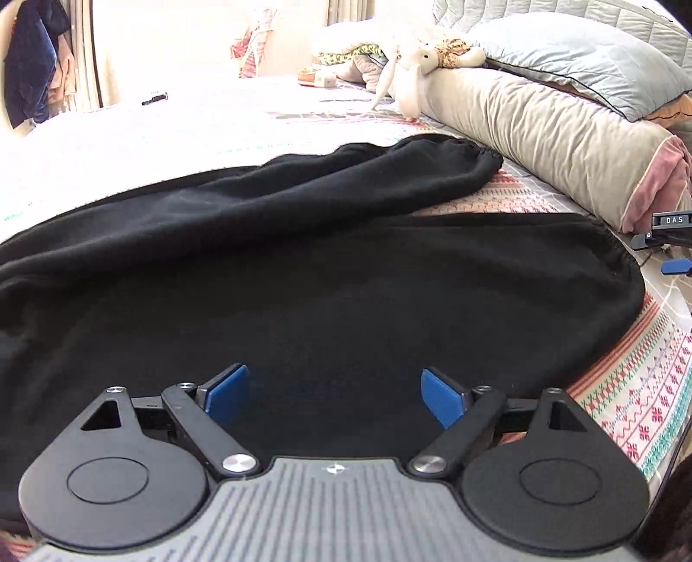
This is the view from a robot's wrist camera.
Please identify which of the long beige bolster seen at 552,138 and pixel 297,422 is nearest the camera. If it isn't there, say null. Pixel 297,422.
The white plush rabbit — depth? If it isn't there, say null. 62.6 cm.
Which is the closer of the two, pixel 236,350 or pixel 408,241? Pixel 236,350.
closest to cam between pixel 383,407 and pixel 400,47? Pixel 383,407.
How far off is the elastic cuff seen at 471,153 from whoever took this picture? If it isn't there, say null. 46.9 cm.
